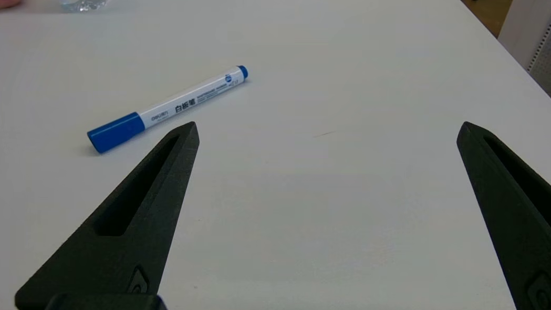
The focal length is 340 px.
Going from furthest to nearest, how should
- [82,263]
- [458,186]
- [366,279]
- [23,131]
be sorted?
[23,131] → [458,186] → [366,279] → [82,263]

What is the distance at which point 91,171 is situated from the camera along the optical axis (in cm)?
28.3

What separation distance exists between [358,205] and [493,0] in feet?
9.43

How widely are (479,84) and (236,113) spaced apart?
262mm

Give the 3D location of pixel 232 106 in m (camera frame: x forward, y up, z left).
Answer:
(0.336, 0.048, 0.041)

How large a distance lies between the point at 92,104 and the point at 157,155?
0.27 meters

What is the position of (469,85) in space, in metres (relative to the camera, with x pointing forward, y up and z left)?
(0.349, 0.074, -0.209)

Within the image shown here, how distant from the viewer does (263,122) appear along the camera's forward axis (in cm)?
31.7

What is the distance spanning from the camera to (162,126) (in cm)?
31.8

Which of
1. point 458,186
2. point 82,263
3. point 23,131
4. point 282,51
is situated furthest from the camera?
point 282,51

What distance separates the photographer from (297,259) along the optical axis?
22.6 centimetres

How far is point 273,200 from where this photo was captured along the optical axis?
0.26 metres

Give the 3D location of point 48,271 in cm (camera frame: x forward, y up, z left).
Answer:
(7.4, -2.4, 4.7)

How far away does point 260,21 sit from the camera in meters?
0.46

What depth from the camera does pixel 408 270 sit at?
0.22 metres

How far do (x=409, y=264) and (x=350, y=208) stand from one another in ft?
0.18

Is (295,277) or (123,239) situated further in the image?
(295,277)

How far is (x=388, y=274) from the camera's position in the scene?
0.22 meters

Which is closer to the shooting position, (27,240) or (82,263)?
(82,263)

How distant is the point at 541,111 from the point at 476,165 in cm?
28.8

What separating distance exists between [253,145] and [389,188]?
0.389ft

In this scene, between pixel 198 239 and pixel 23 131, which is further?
pixel 23 131

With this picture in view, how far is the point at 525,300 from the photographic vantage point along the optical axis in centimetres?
8.7
